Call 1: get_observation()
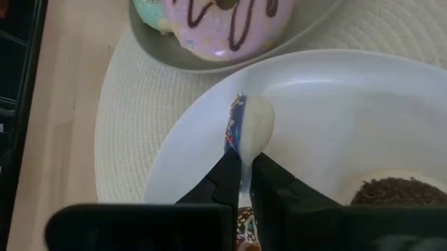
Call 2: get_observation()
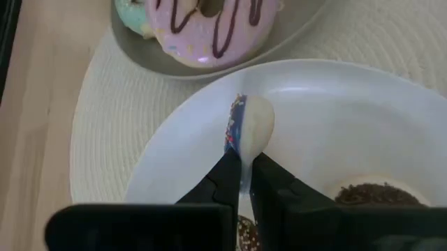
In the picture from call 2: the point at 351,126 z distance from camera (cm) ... 12.2
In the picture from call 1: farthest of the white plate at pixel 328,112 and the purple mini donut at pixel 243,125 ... white plate
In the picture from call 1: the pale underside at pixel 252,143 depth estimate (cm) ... 9.5
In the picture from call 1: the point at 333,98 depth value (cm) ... 12.7
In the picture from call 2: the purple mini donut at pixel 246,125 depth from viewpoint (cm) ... 9.6
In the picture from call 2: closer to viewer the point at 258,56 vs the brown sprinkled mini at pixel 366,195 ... brown sprinkled mini at pixel 366,195
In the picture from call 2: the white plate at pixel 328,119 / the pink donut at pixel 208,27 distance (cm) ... 8.7
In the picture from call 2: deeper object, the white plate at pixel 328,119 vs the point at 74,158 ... point at 74,158
